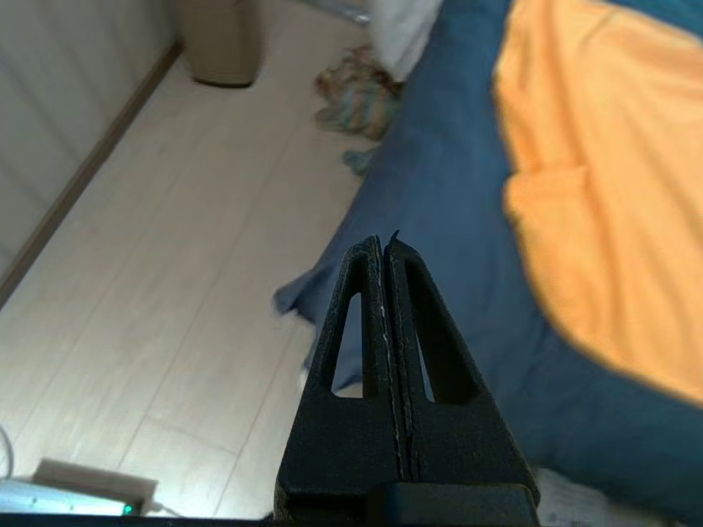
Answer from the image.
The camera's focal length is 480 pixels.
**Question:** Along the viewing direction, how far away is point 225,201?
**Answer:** Approx. 116.5 cm.

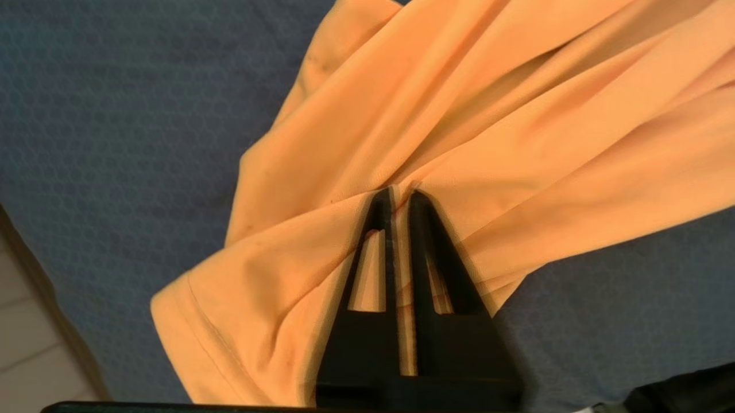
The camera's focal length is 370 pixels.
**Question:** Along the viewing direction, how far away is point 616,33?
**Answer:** Approx. 12.7 cm.

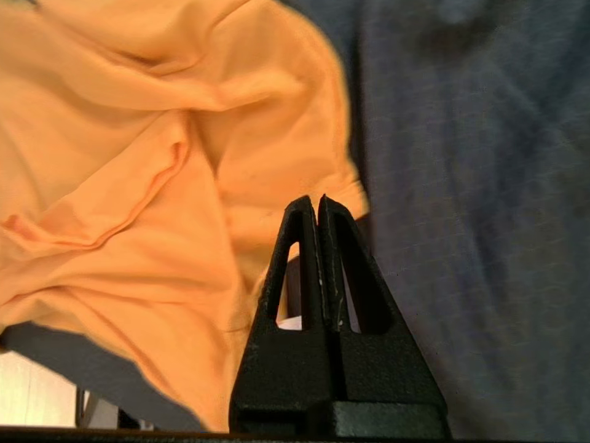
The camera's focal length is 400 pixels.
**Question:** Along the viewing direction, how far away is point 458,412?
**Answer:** Approx. 16.7 cm.

